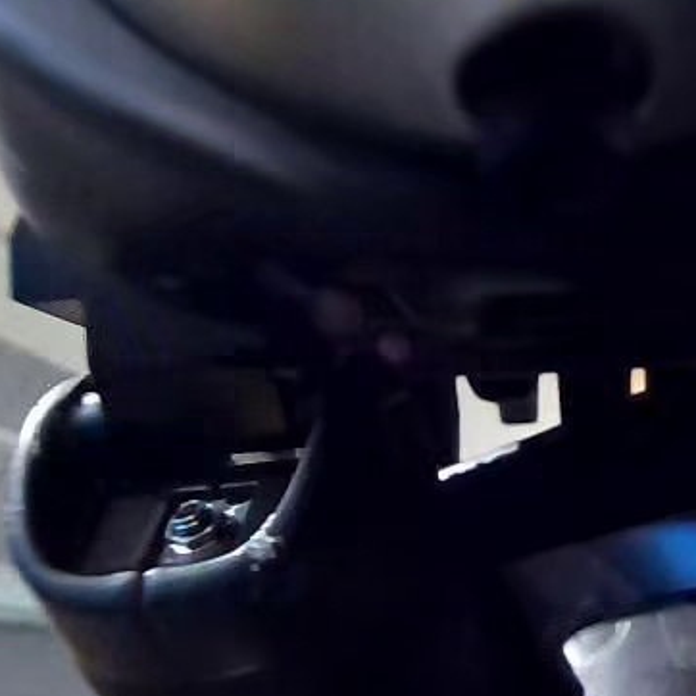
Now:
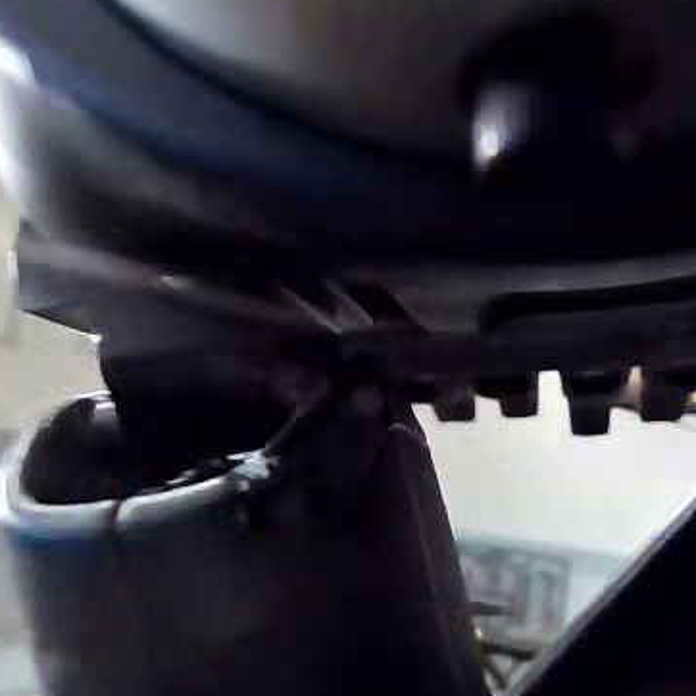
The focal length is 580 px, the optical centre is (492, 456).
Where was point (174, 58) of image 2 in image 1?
on the gripper
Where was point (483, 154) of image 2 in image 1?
moved
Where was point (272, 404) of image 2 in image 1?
moved
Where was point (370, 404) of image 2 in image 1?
moved
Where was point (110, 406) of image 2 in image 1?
on the gripper
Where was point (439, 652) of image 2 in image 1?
on the gripper
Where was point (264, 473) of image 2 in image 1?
moved
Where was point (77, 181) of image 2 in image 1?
on the gripper
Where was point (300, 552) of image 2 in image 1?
moved
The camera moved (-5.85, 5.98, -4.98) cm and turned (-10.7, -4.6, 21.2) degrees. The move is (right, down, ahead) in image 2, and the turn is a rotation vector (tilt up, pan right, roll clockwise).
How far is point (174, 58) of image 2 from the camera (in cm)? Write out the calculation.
In image 1: it moves with the camera, so can't triangulate
Estimated depth ≈ 4.7 cm
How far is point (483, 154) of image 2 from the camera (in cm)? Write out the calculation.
In image 1: it moved, so can't triangulate
Estimated depth ≈ 5.1 cm
